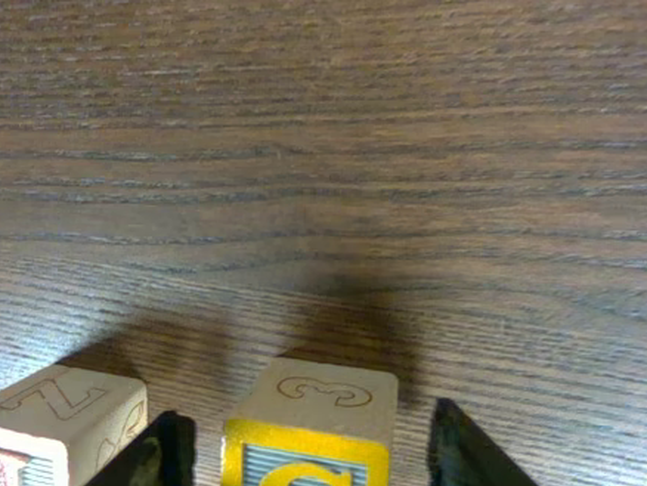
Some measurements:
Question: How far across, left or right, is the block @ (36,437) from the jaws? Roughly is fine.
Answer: Close to 2 inches left.

